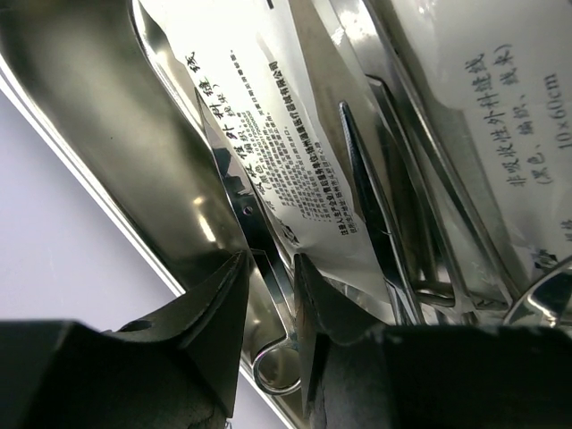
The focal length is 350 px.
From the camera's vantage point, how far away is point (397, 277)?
0.101 m

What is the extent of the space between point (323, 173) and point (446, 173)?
3.2 cm

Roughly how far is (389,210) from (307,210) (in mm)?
30

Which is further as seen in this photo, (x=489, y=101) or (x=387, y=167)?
(x=387, y=167)

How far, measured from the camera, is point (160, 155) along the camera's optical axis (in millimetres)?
137

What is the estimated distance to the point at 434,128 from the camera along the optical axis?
0.072 metres

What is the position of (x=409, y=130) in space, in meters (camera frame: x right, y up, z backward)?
(0.027, 0.019, -0.075)

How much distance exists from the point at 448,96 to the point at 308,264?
0.240ft

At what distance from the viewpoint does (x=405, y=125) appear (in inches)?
2.95

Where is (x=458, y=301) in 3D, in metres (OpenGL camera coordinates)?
(0.050, -0.024, -0.100)

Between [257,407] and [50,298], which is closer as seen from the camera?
[50,298]

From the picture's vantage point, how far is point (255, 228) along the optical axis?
13.9 cm

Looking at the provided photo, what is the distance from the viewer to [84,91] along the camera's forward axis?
0.395ft

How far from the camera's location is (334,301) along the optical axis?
90 mm

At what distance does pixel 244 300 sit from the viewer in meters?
0.124

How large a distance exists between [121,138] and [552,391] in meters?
0.137

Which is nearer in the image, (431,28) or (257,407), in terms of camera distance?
(431,28)

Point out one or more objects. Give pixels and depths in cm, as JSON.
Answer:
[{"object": "tray", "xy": [135, 161], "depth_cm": 13.2}, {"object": "scissor-handled instrument", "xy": [252, 228], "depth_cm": 14.0}]
